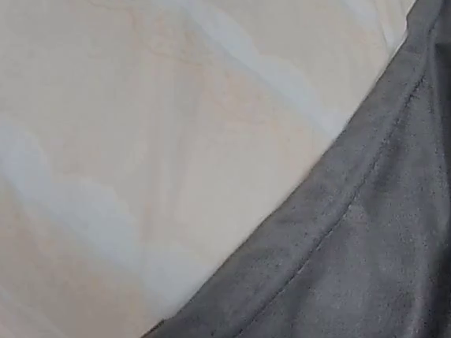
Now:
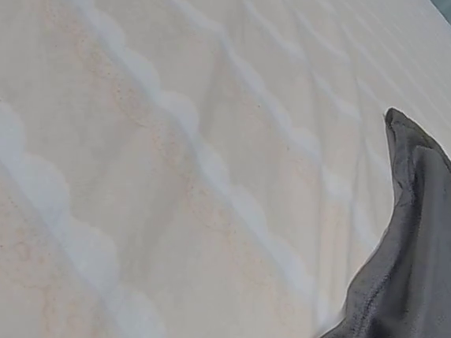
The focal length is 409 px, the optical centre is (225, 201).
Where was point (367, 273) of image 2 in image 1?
[419, 9]
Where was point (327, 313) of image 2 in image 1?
[394, 37]
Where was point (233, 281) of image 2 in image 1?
[301, 3]
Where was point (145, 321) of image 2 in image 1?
[232, 31]
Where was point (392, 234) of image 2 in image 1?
out of view
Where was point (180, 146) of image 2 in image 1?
out of view
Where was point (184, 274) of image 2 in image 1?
out of view
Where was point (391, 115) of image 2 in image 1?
out of view
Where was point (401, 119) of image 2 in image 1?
out of view
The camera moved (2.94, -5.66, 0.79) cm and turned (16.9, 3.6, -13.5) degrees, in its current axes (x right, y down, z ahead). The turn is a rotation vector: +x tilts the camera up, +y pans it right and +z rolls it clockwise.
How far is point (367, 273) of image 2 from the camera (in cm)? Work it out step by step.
In image 1: (419, 9)
Lens distortion: too large to triangulate
Depth by eye ~ 21.5 cm
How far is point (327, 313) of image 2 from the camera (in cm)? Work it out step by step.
In image 1: (394, 37)
Lens distortion: too large to triangulate
Depth by eye ~ 18.5 cm
